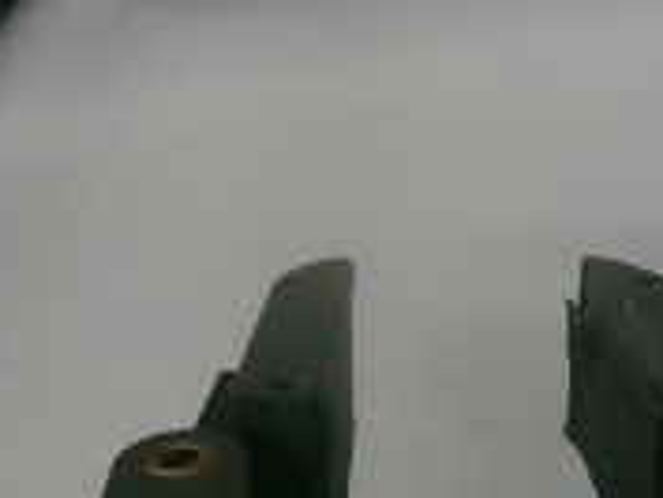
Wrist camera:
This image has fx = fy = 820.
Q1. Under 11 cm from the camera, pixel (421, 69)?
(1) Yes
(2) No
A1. 2

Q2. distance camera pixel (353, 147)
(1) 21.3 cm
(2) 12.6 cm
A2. 1

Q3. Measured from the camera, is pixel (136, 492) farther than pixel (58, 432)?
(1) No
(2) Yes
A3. 1

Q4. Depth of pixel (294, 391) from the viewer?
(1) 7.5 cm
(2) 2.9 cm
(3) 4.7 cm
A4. 1

